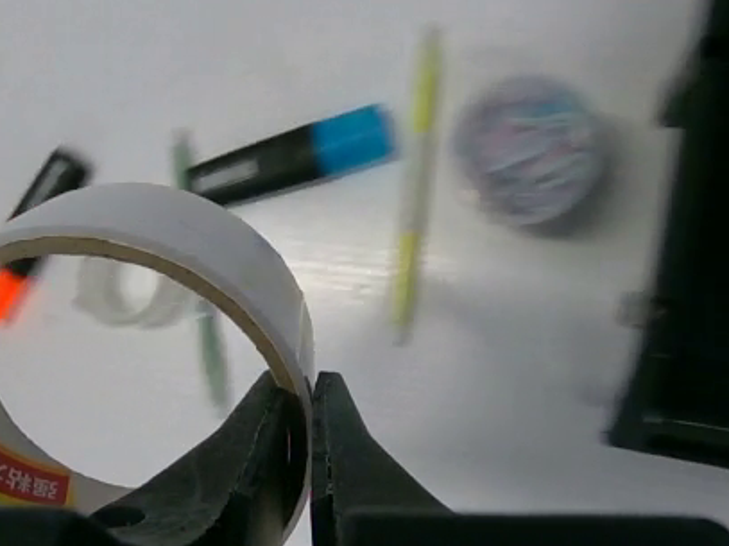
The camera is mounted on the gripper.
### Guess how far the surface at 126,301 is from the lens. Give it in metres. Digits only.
0.372

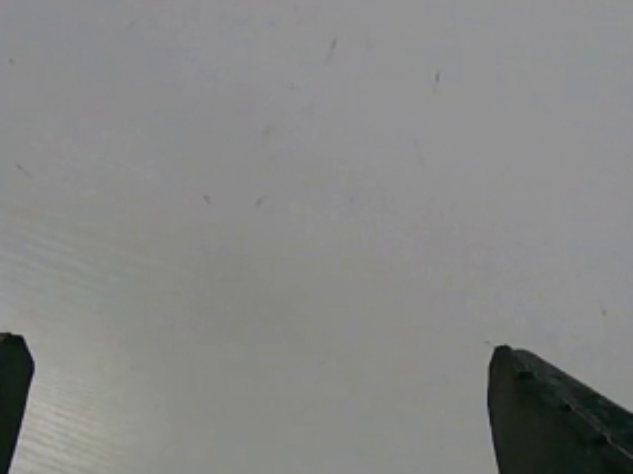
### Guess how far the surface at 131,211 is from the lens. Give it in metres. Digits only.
0.412

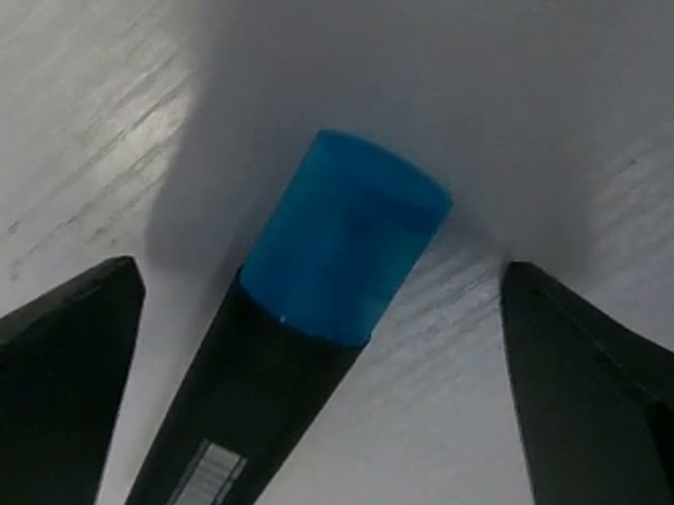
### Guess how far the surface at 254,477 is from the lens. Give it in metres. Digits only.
0.167

